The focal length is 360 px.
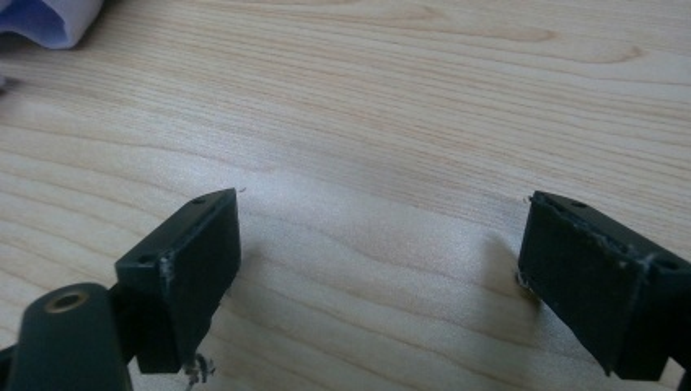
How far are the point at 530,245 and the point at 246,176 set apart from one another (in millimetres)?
84

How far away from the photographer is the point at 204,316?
0.072 metres

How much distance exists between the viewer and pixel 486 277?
99 millimetres

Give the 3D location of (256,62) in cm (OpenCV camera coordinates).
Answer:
(-3.5, -5.2, 13.9)

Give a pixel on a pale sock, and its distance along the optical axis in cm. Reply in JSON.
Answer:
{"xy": [52, 21], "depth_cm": 13.2}

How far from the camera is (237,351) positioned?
0.295ft

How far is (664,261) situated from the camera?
58mm

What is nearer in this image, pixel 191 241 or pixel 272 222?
pixel 191 241

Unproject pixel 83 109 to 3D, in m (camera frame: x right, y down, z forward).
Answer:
(-0.095, -0.031, 0.128)

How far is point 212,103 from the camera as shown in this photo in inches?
5.09

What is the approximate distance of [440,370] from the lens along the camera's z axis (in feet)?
0.287

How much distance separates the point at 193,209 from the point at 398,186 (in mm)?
61

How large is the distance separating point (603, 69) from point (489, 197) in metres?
0.079

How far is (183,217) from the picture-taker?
0.242 ft

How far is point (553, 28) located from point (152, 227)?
0.171 m

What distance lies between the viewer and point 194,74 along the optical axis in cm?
13.6

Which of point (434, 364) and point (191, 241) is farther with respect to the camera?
point (434, 364)

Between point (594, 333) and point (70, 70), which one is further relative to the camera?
point (70, 70)
